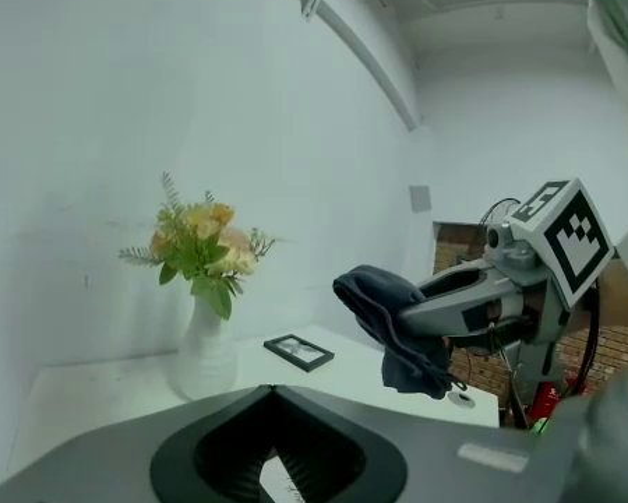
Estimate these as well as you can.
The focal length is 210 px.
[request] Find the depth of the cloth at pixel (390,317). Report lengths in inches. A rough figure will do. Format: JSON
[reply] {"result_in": 7}
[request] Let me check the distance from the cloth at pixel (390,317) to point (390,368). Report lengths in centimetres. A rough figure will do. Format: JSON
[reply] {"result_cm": 5}
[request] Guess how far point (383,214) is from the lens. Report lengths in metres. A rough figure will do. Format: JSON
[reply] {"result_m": 1.19}
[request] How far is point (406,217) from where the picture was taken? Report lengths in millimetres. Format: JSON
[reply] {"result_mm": 1543}
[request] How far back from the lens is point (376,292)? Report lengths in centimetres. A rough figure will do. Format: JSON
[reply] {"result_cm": 19}
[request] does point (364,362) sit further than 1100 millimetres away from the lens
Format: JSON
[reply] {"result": false}
